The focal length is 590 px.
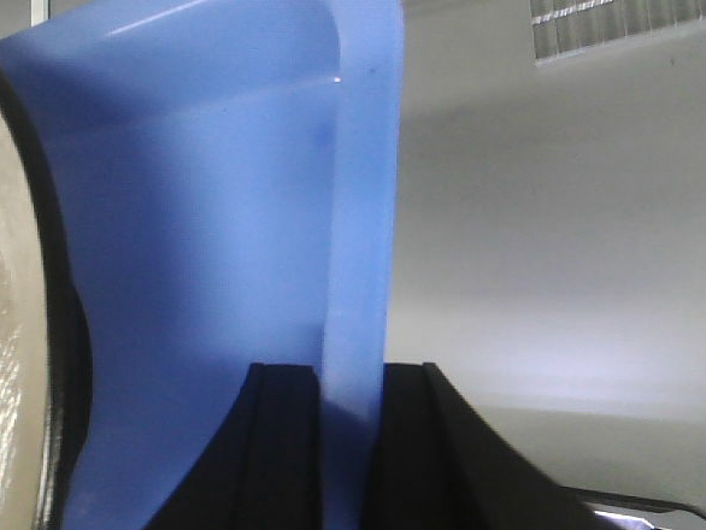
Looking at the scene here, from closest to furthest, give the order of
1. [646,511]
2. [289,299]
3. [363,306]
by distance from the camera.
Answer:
[363,306] < [289,299] < [646,511]

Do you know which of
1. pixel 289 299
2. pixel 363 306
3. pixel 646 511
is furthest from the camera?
pixel 646 511

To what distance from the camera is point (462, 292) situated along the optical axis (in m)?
1.170

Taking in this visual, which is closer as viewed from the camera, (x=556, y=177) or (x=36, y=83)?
(x=36, y=83)

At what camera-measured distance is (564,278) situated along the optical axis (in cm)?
107.2

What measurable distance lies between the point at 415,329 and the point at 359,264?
3.707ft

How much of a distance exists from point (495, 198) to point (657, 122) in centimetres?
29.3

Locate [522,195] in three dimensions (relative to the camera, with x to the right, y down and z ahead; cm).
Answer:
(31.4, -12.9, 111.6)

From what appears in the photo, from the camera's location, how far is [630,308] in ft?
3.338

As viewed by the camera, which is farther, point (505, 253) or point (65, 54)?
point (505, 253)

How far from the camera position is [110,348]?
0.650 ft

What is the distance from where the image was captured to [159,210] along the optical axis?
0.649ft

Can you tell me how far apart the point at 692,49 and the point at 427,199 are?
51.4 centimetres

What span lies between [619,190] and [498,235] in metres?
0.220

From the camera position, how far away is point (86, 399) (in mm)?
170

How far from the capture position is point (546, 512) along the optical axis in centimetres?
6.9

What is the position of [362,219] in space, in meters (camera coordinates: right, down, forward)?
(0.002, -0.008, 0.108)

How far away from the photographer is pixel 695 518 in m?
0.941

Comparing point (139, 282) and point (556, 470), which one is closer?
point (139, 282)

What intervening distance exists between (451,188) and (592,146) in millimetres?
267

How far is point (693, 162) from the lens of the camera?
98.0cm

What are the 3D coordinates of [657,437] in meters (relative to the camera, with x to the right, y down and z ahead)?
(0.491, 0.279, 0.990)

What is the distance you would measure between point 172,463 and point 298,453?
110 mm
